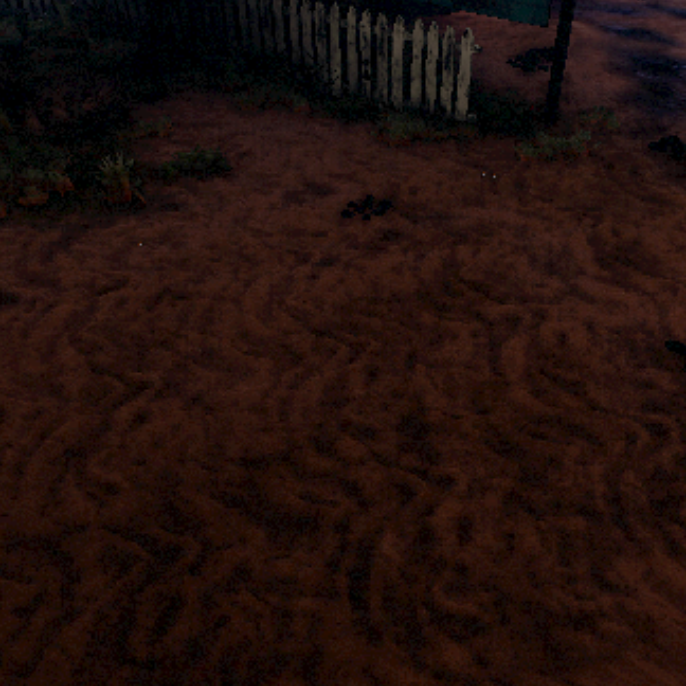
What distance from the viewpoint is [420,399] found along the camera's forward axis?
4132 millimetres

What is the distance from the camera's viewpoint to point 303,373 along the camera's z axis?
4398 mm

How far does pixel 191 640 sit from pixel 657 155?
752cm

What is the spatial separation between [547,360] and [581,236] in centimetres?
204

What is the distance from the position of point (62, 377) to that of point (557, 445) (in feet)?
9.86

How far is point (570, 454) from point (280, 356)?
6.48 ft

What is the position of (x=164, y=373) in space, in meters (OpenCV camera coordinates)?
(-1.10, 0.22, 4.43)

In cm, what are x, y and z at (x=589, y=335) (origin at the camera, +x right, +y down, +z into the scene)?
(175, -4, 468)

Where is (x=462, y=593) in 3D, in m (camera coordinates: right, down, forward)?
(0.54, 1.13, 2.88)

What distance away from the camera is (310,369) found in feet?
14.5

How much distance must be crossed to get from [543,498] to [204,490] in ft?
5.77

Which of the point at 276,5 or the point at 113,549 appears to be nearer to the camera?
the point at 113,549

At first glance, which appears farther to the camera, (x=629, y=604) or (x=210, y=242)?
(x=210, y=242)

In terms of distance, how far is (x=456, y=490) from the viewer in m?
3.41

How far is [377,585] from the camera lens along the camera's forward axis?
294 cm

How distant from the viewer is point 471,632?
2.73 m

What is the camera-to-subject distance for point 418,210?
6.58 meters

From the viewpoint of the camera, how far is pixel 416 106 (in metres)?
9.00

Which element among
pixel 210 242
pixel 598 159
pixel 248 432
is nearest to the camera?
pixel 248 432

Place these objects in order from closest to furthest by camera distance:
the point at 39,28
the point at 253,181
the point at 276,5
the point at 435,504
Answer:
the point at 435,504 < the point at 253,181 < the point at 276,5 < the point at 39,28

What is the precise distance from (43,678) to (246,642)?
2.56 feet

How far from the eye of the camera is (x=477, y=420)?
391 cm

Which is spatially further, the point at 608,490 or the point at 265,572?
the point at 608,490
